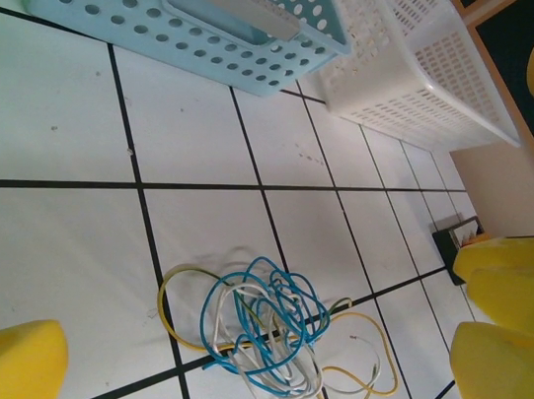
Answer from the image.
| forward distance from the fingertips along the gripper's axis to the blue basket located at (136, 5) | 173 mm |
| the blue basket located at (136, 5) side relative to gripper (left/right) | Left |
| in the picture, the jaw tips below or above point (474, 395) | Above |
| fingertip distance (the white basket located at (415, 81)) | 296 mm |
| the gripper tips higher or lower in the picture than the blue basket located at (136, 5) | Lower |
